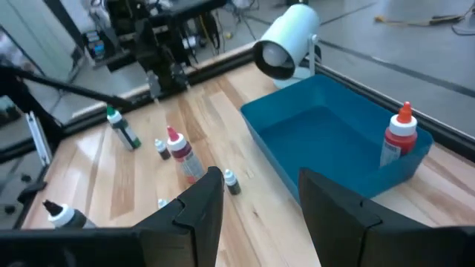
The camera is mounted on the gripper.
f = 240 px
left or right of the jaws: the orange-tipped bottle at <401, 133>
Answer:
right
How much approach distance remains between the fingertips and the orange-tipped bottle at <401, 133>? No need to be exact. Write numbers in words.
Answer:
eighteen centimetres
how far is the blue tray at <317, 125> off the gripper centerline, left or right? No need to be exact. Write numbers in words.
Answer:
fourteen centimetres to the right
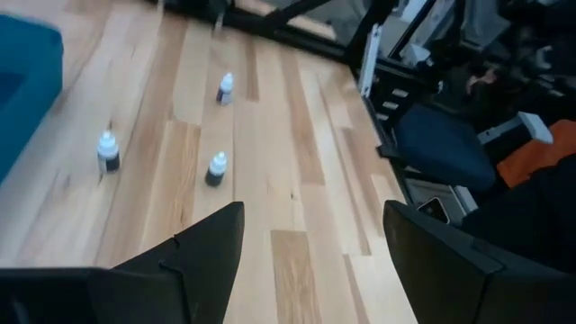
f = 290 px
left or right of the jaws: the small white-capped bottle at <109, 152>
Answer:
left
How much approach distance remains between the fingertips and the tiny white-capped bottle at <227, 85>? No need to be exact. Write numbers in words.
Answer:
thirty-four centimetres
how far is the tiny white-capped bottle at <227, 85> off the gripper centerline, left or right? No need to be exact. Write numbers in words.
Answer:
ten centimetres to the left
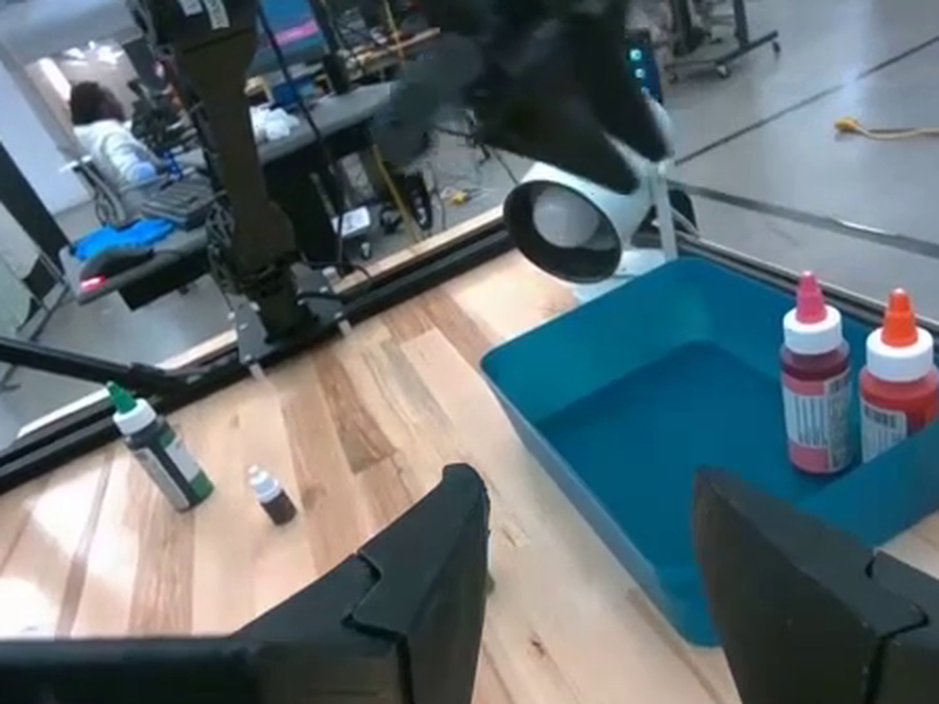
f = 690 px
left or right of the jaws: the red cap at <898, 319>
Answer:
right
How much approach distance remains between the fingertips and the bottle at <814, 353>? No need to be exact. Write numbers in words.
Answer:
twenty-three centimetres
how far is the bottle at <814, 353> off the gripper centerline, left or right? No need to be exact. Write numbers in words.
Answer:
fourteen centimetres to the right
